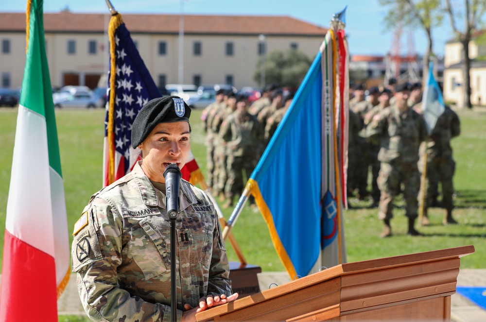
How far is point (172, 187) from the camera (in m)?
2.32
